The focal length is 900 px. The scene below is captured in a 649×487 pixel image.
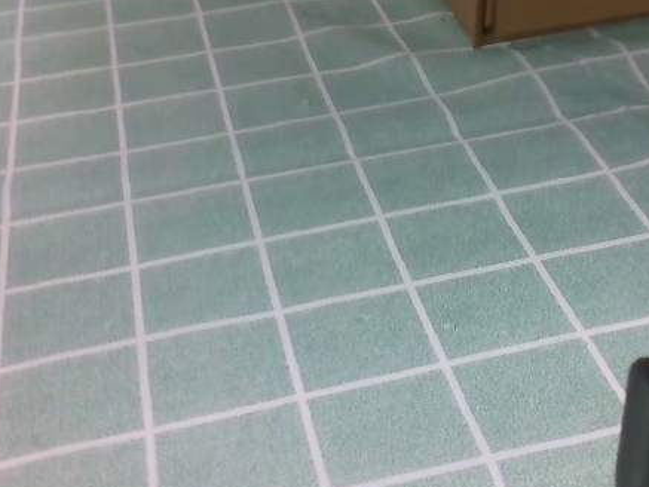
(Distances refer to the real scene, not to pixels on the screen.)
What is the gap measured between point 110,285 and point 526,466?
6.30 inches

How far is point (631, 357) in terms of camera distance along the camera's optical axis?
287 millimetres

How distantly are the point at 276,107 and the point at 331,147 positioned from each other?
0.143 feet

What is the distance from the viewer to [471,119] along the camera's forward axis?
1.307 ft

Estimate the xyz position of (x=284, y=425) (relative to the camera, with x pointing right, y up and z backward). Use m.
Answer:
(-0.012, -0.055, -0.275)

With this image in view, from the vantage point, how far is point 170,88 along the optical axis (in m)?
0.434

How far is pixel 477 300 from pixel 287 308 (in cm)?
6.6

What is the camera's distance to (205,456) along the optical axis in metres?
0.268

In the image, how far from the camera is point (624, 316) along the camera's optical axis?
0.986 feet

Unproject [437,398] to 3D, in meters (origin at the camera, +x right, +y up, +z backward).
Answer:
(0.035, -0.048, -0.279)

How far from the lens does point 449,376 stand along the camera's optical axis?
285 mm

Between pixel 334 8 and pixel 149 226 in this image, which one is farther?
pixel 334 8

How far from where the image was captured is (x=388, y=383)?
0.934 feet

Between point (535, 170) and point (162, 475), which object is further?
point (535, 170)

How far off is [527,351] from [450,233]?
0.210 ft

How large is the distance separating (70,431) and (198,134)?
0.164 m

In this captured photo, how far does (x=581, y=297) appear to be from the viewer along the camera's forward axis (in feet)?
1.014

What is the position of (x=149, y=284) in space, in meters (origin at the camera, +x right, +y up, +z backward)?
(-0.063, -0.015, -0.327)

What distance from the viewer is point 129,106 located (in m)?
0.423

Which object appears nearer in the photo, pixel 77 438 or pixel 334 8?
pixel 77 438

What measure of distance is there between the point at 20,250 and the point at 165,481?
12.8 centimetres
